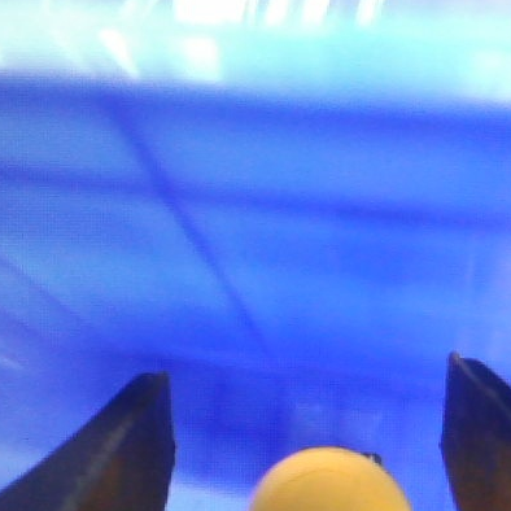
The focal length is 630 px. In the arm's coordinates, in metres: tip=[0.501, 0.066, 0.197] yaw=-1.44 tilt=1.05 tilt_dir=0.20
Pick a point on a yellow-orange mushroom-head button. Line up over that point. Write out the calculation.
Yellow-orange mushroom-head button: at (328, 507)
Going straight down, the gripper lands at: (326, 476)
Gap right in the image ~ 0.000 m
Gap up in the image ~ -0.006 m
Image right, in the arm's axes = (cos(yaw), sin(yaw)) = (cos(-1.44), sin(-1.44)) = (0.130, -0.991)
Image up, in the arm's axes = (-sin(yaw), cos(yaw)) = (0.991, 0.130)
Move = gap right * image right + gap up * image up = 0.000 * (0.130, -0.991) + (-0.006) * (0.991, 0.130) = (-0.006, -0.001) m
Target = tip + move = (0.501, 0.066) + (-0.006, -0.001) = (0.495, 0.065) m
Length of the move = sqrt((-0.006)**2 + (-0.001)**2) = 0.006 m
Already lined up (within 0.02 m)? 0.006 < 0.02, so yes
